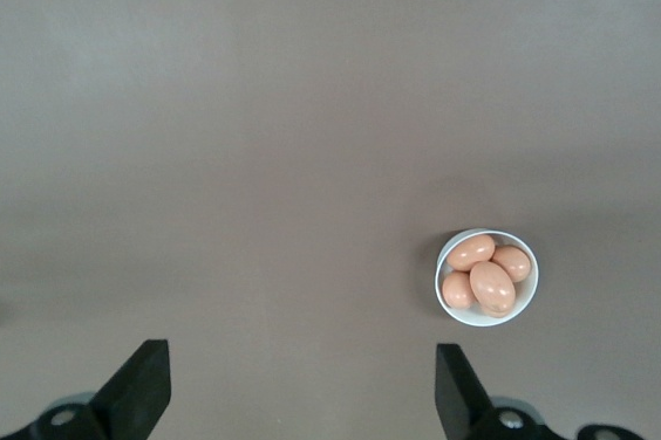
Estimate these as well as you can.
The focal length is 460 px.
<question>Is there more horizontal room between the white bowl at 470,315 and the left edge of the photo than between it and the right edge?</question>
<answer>yes</answer>
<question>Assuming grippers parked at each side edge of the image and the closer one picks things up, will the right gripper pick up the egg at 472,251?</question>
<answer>yes</answer>
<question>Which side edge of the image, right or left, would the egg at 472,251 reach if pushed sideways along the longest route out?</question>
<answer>left</answer>
